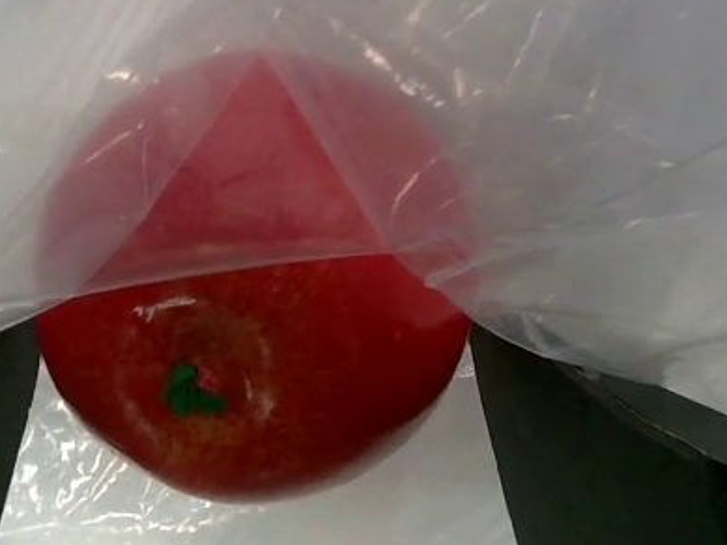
What distance separates pixel (172, 262) from the camera?
A. 6.3 cm
B. 40.5 cm
C. 21.7 cm
D. 11.7 cm
D
What's the depth of pixel (578, 376) in this frame?
A. 11.1 cm
B. 7.4 cm
C. 25.2 cm
D. 16.7 cm
A
Assess if pixel (131, 349) is at a larger distance from the camera than pixel (189, 534).
A. No
B. Yes
A
Please give distance of pixel (260, 448) from pixel (124, 476).
A. 5.9 cm
B. 25.9 cm
C. 9.6 cm
D. 15.8 cm
C
distance camera pixel (124, 476)
A. 2.2 cm
B. 19.6 cm
C. 9.5 cm
D. 4.6 cm
B
camera to pixel (167, 34) distance pls
A. 32.9 cm
B. 8.2 cm
C. 16.5 cm
C
How far is it from pixel (131, 349) over to pixel (578, 376)?
A. 3.4 cm
B. 6.8 cm
C. 27.4 cm
D. 13.7 cm
B
